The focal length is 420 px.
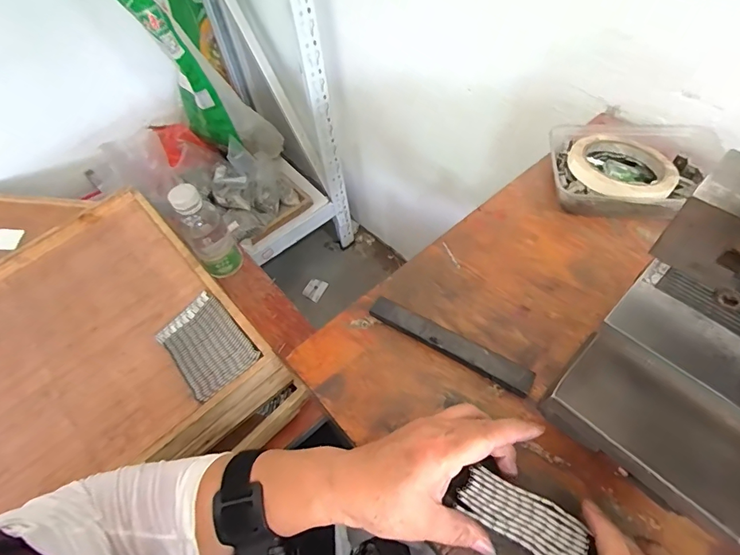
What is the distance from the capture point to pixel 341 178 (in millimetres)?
1144

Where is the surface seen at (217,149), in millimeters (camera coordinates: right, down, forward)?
(-425, -356, 1164)

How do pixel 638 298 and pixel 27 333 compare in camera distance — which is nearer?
pixel 638 298

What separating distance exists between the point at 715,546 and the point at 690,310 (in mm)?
157

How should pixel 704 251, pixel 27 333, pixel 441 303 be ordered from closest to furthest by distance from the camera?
pixel 704 251
pixel 441 303
pixel 27 333

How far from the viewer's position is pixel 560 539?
0.878 ft

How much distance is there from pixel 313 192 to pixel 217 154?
0.290 m

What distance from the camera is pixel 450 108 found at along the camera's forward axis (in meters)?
0.790

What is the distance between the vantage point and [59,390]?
490 mm

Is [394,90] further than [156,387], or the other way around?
[394,90]

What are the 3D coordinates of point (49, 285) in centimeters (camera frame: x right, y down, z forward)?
(-44.5, 1.1, 58.0)

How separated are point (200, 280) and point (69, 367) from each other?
181 mm

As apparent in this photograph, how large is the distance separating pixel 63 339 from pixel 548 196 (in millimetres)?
607

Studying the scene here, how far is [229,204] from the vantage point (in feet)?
3.633

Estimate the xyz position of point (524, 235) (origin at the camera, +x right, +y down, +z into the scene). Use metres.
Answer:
(0.160, -0.044, 0.433)

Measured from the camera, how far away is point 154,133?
110.0 cm

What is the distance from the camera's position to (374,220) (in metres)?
1.280

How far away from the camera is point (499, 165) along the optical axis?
0.746 meters

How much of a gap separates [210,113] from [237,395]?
2.754ft

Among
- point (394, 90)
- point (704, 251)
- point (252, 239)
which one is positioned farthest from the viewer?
point (252, 239)

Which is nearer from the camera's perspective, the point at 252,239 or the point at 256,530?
the point at 256,530

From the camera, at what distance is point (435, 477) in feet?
0.843

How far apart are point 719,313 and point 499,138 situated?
0.521m
